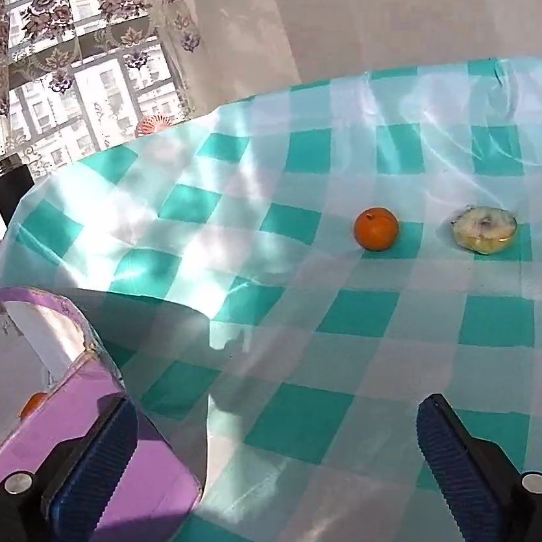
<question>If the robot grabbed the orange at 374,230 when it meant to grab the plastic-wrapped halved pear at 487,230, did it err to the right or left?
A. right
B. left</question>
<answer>B. left</answer>
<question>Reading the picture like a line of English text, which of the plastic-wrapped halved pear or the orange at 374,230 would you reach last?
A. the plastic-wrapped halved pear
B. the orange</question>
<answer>A. the plastic-wrapped halved pear</answer>
